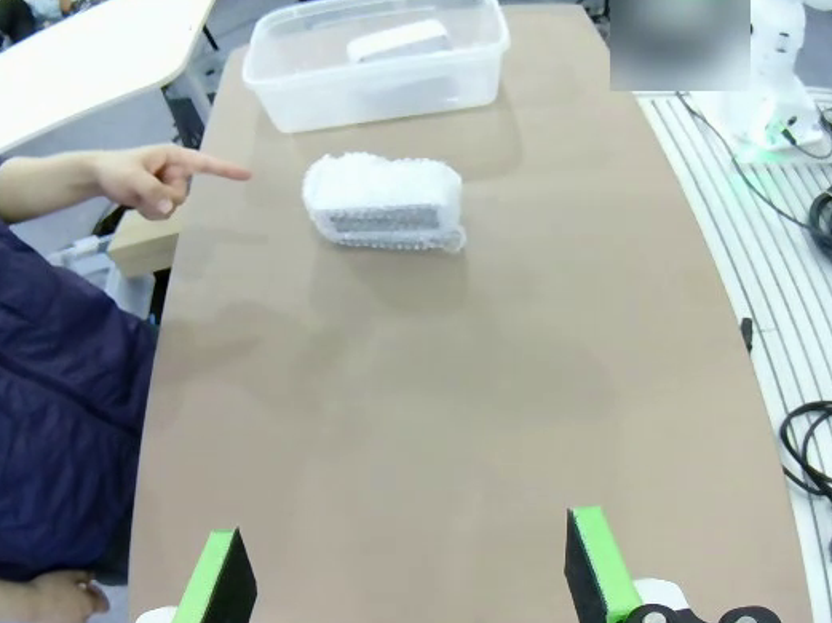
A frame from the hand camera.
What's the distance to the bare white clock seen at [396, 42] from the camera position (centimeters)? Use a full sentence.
From the viewpoint of this photo, the bare white clock seen at [396, 42] is 66.6 centimeters away.

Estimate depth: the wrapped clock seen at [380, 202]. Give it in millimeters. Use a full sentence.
The distance from the camera to the wrapped clock seen at [380, 202] is 536 millimeters.

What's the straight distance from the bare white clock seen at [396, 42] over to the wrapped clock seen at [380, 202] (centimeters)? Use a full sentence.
The distance from the bare white clock seen at [396, 42] to the wrapped clock seen at [380, 202] is 29.5 centimeters.

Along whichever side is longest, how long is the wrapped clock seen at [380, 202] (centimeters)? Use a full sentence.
Measured end to end, the wrapped clock seen at [380, 202] is approximately 15.5 centimeters.

